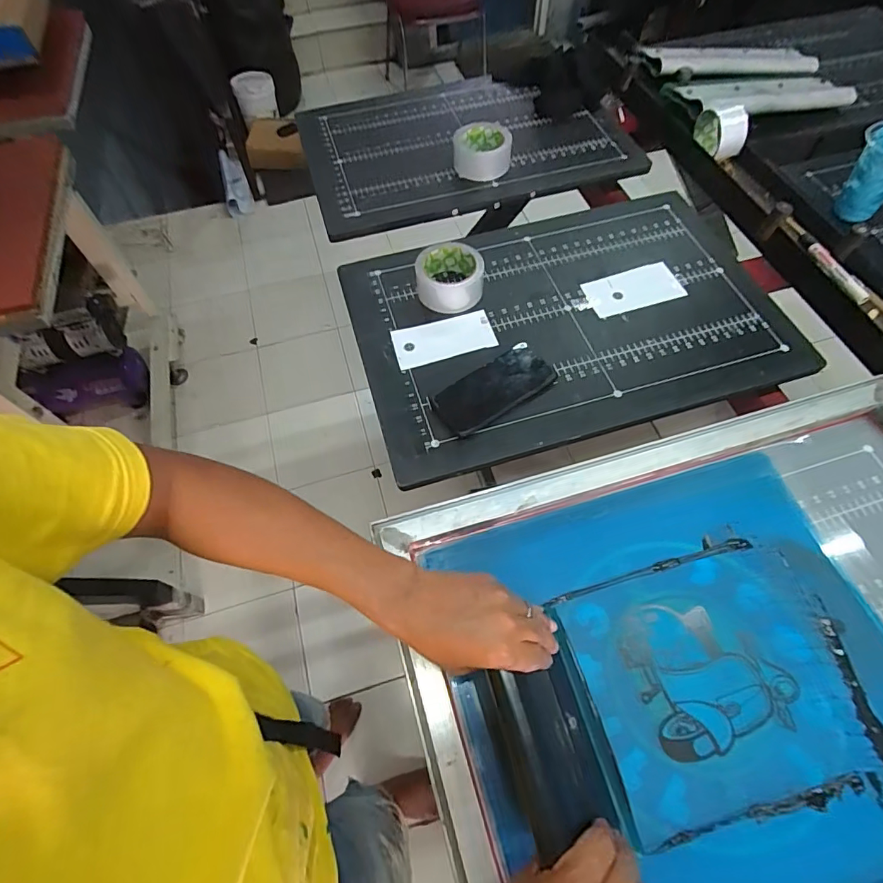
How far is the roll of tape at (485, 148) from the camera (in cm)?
86.1
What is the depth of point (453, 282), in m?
0.681
